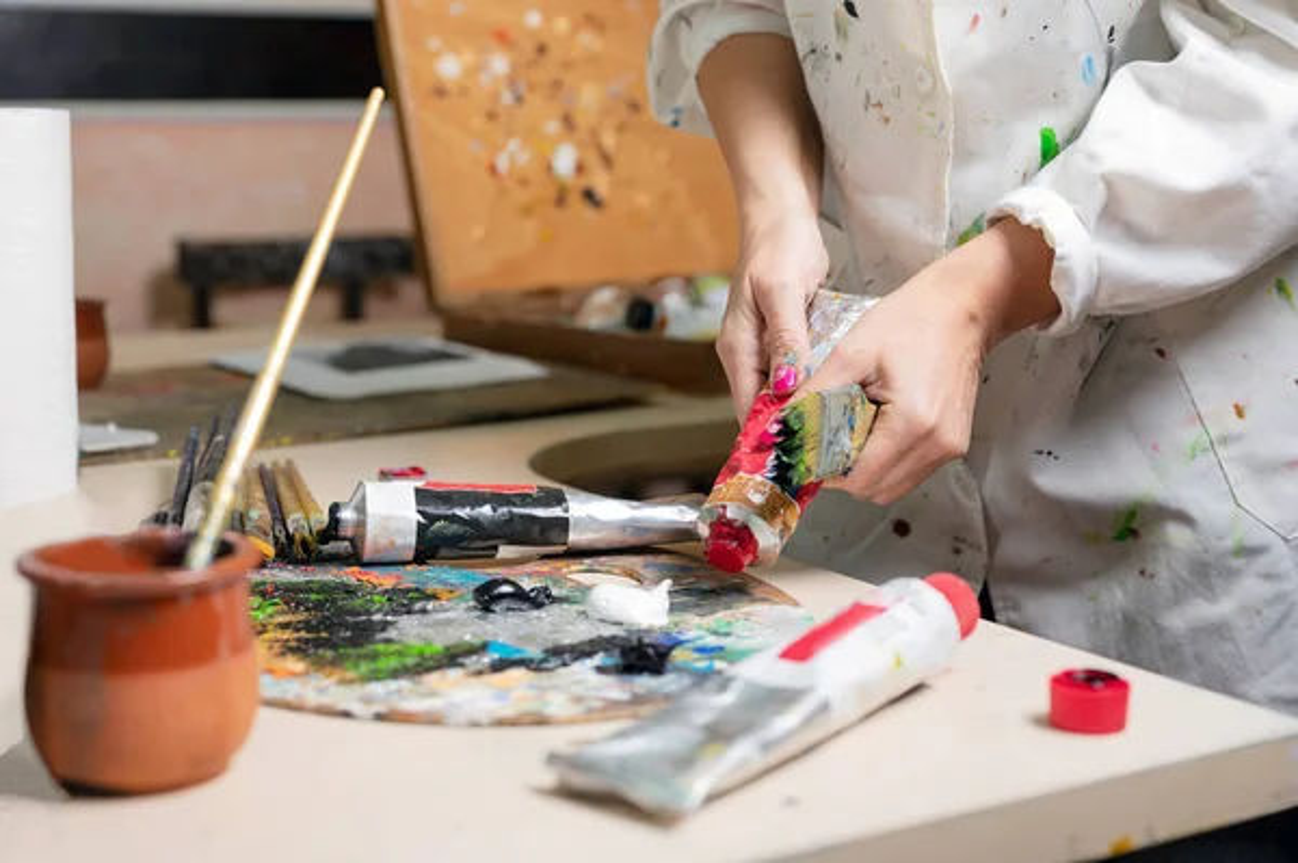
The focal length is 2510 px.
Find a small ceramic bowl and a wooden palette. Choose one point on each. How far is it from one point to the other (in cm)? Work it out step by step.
Small ceramic bowl: pixel (139, 660), depth ~ 110.0 cm
Wooden palette: pixel (496, 652), depth ~ 129.3 cm
Difference in the image plane ~ 14.5 cm
Depth difference = 129.3 - 110.0 = 19.3 cm
Total distance = sqrt(difference in the image plane**2 + depth difference**2) = sqrt(14.5**2 + 19.3**2) = 24.1 cm
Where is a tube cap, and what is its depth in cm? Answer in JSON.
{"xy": [1089, 701], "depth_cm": 120.8}
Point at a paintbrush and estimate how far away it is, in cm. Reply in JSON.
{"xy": [280, 351], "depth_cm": 116.4}
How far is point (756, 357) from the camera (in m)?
1.605
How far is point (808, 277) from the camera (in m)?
1.631
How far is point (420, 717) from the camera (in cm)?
121.3
